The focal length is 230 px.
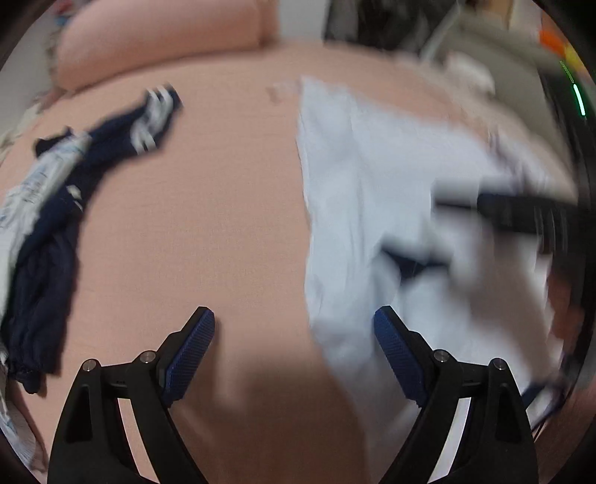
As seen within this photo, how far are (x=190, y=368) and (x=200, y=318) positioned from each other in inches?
1.01

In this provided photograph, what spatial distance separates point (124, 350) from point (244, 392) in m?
0.078

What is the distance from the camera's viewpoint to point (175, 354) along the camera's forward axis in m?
0.070

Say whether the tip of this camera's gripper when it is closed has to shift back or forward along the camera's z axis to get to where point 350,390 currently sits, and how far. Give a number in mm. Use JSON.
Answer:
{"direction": "back", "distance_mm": 24}

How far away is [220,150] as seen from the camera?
0.198 m

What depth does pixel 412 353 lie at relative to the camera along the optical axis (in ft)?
0.240

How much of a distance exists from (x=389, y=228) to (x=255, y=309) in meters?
0.102

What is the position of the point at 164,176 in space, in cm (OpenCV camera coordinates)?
(-11.8, -6.3, 17.6)

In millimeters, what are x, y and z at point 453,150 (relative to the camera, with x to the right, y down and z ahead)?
(225, -134, 244)

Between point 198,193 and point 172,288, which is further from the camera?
point 198,193

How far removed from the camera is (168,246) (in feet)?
0.462

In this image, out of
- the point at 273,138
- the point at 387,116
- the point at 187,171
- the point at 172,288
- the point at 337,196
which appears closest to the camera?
the point at 172,288

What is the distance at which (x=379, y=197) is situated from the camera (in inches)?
6.38

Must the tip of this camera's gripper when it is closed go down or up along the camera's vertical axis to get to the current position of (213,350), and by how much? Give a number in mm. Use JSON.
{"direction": "down", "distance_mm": 23}

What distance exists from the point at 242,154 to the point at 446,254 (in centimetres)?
19.3

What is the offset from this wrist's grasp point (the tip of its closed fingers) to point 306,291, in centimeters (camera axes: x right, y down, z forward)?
(0.7, -0.8, 0.4)

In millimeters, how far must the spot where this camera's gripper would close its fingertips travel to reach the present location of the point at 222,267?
50

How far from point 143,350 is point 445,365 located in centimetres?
15.2

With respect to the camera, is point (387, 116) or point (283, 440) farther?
point (387, 116)

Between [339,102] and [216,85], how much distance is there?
0.693 feet

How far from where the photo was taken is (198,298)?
126 mm

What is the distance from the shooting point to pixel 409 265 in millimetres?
133

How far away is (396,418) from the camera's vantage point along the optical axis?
0.316ft

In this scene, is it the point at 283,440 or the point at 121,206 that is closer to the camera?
the point at 283,440

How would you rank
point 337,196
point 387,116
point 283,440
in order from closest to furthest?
point 283,440 → point 337,196 → point 387,116

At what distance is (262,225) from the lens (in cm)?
15.7

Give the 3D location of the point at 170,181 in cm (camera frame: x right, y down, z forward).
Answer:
(-10.8, -5.6, 17.3)
